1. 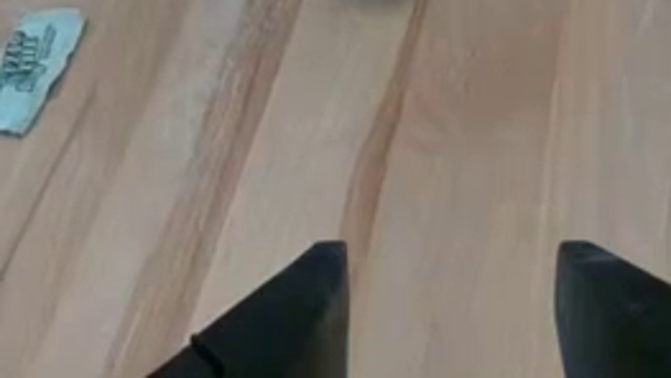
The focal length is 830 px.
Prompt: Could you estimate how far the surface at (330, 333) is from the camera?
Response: 8.7 centimeters

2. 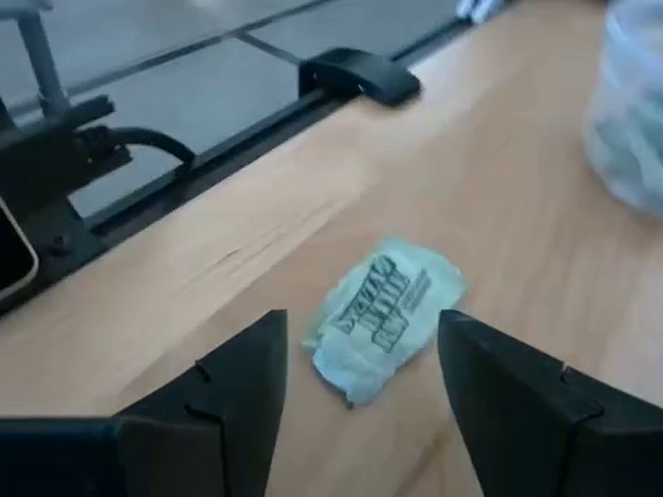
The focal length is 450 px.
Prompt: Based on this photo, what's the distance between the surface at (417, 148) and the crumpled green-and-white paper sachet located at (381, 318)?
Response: 9.3 centimeters

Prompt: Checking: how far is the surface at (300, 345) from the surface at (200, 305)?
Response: 3.2 centimeters

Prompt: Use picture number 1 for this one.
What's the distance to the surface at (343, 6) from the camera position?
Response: 29.0 centimeters

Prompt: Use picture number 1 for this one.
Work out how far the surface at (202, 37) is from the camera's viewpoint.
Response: 30.2 centimeters

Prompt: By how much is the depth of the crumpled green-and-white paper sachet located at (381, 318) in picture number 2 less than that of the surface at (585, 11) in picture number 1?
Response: 13.1 centimeters

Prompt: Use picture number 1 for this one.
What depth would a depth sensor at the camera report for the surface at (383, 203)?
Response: 24.5 centimeters

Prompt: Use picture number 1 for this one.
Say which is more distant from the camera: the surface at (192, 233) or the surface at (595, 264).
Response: The surface at (192, 233)

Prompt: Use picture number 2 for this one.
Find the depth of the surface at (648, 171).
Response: 16.1 centimeters

